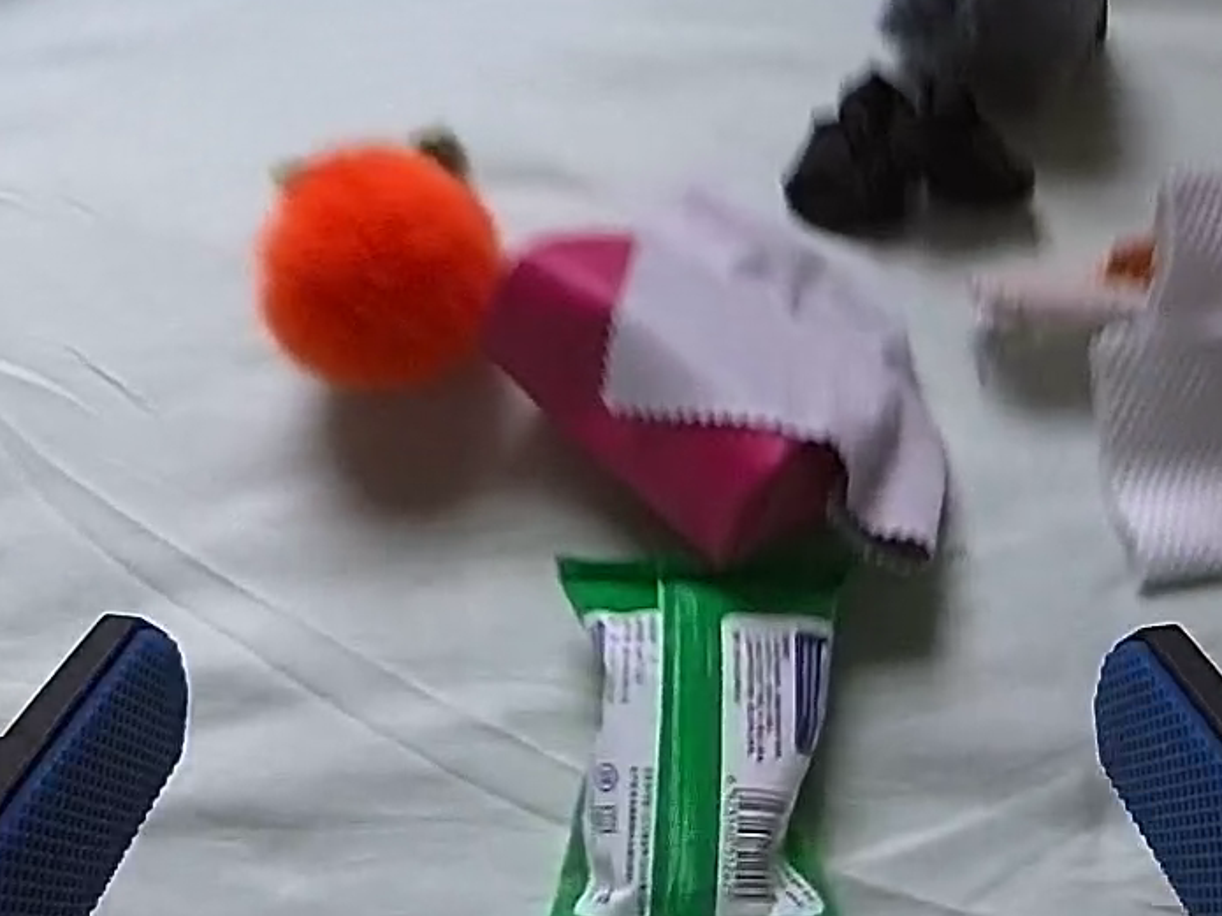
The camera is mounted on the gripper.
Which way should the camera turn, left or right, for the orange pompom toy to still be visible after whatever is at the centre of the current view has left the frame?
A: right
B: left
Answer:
B: left
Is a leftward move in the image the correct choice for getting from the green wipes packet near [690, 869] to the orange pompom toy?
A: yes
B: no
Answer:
A: yes
